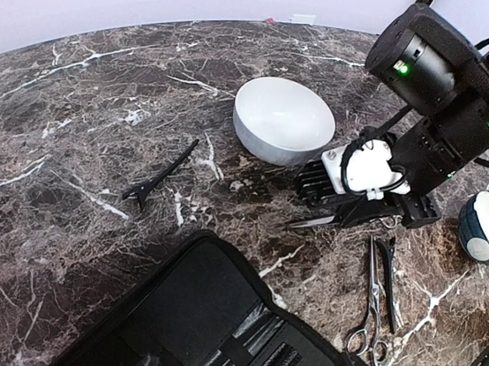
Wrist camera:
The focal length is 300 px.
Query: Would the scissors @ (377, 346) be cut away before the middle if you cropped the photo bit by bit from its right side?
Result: yes
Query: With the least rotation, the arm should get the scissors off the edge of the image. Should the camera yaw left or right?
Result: left
